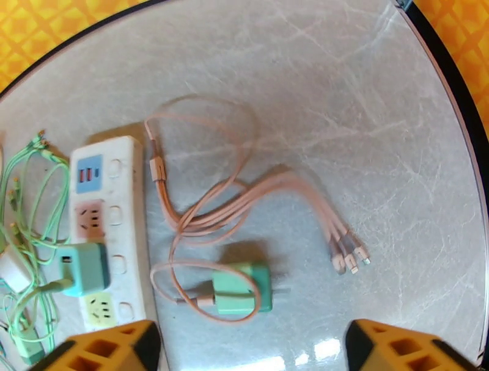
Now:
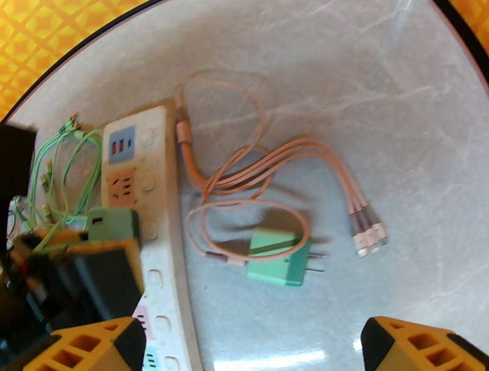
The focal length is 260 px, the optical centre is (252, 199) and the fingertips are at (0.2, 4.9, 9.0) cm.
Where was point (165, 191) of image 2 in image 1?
[133, 226]
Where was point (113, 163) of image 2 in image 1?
[80, 192]
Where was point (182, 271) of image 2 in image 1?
[151, 302]
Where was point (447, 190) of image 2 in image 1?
[411, 226]
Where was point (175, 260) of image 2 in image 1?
[144, 294]
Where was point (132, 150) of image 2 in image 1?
[99, 181]
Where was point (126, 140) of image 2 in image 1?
[93, 169]
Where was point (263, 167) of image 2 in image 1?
[235, 209]
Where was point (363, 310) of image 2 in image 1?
[325, 339]
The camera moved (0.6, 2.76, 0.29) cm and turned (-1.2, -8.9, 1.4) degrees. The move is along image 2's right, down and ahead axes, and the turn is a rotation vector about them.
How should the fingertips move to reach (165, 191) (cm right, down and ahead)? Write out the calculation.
Same point in image 1: (133, 226)
Lens distortion: too large to triangulate
Depth by eye ≈ 20.9 cm
Right of the camera ≈ -7.3 cm
Down from the camera ≈ -0.7 cm
Offset = (right, down, depth) - fingertips = (-7.3, -0.7, 20.9) - (0.2, 4.9, 9.0) = (-7.5, -5.6, 11.9) cm
Would closing now pinch that exact spot? no
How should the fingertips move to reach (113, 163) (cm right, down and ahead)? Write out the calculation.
Same point in image 1: (80, 192)
Lens distortion: too large to triangulate
Depth by eye ≈ 22.1 cm
Right of the camera ≈ -13.5 cm
Down from the camera ≈ -3.5 cm
Offset = (right, down, depth) - fingertips = (-13.5, -3.5, 22.1) - (0.2, 4.9, 9.0) = (-13.7, -8.4, 13.1) cm
Would closing now pinch that exact spot? no
